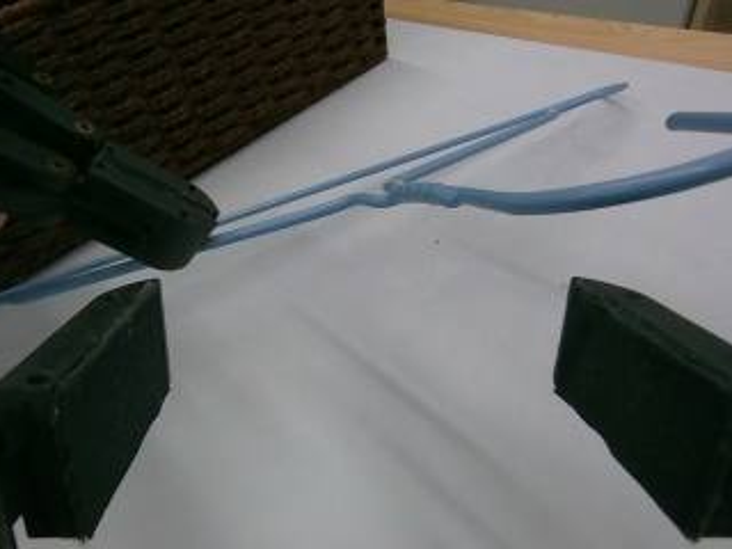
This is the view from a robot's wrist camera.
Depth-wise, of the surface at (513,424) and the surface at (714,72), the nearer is the surface at (513,424).
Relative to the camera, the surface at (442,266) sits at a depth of 23 cm.
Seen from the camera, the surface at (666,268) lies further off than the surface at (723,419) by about 14 cm.
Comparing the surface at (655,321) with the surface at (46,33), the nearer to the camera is the surface at (655,321).
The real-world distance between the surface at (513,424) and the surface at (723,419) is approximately 11 cm.
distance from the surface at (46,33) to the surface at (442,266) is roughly 22 cm
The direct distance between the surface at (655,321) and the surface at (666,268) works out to 15 cm.
